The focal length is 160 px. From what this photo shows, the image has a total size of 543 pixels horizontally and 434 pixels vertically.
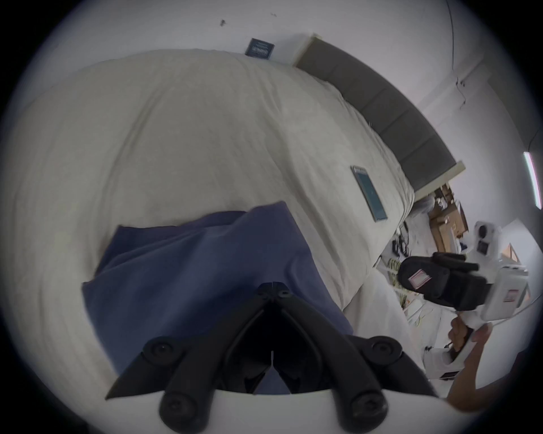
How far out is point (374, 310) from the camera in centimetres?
24.0

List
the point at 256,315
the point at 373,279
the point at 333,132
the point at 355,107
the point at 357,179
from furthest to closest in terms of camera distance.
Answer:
the point at 355,107 → the point at 333,132 → the point at 357,179 → the point at 373,279 → the point at 256,315

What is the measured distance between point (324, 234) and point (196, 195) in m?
0.186

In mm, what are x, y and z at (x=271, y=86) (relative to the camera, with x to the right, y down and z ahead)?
(0, -406, 392)

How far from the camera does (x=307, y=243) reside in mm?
215

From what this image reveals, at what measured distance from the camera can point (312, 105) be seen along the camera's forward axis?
0.452 meters

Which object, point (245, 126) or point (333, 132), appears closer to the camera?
point (245, 126)

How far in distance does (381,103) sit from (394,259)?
1328mm

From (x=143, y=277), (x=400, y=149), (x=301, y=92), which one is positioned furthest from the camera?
(x=400, y=149)

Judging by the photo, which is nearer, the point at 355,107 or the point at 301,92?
the point at 301,92

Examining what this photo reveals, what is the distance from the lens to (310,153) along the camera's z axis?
30.9cm

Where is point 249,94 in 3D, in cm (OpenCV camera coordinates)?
(-5.4, -30.2, 31.6)

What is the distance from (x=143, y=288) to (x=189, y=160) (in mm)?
158

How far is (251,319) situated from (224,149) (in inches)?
8.56

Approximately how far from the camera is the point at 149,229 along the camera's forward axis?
13.0cm

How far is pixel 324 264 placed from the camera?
0.213 metres

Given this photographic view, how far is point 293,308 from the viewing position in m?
0.076

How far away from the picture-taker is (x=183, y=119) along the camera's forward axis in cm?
20.3

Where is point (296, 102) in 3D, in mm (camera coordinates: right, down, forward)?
(75, -346, 402)

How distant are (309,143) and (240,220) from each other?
254 mm

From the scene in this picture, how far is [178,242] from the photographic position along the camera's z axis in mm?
140

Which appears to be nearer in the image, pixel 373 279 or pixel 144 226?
pixel 144 226

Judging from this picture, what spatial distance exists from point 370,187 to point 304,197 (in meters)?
0.270
